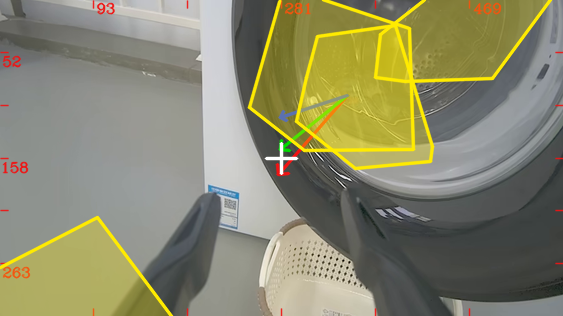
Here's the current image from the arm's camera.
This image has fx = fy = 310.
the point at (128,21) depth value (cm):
121.1
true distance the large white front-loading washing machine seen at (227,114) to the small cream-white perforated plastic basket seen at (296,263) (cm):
30.6
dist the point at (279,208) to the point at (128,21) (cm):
109.9
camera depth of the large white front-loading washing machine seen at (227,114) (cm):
48.9
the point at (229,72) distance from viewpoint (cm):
44.9
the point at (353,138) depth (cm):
45.9
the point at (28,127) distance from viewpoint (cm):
85.7
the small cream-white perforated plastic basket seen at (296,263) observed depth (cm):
57.5
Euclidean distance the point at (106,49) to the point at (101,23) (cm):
18.7
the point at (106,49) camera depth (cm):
115.7
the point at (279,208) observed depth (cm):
57.8
